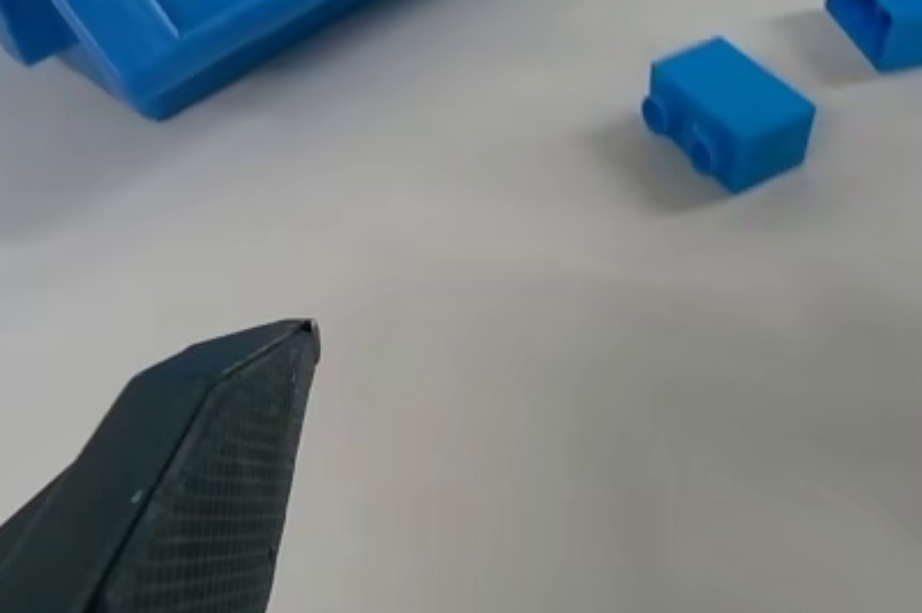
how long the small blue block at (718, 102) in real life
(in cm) 3.8 cm.
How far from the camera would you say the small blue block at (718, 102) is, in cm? 19.1 cm.
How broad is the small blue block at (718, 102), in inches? 1.0 in.
